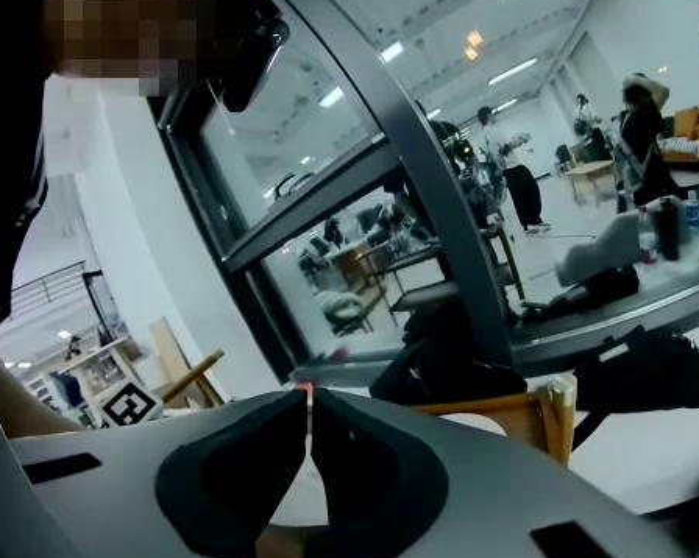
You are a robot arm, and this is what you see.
Along the viewing direction, how far away is pixel 175,301? No need to be exact. about 78 centimeters
Say which is nearer to the lens: pixel 195,290 or pixel 384,169. pixel 384,169
What's the camera's distance to pixel 329,116? No need to be exact. about 65 centimeters
From this vantage point, how far off is pixel 212,304? No need to be exact. about 90 centimeters
If I'm looking through this camera, how far away is pixel 156,296? No need to be exact. about 88 centimeters
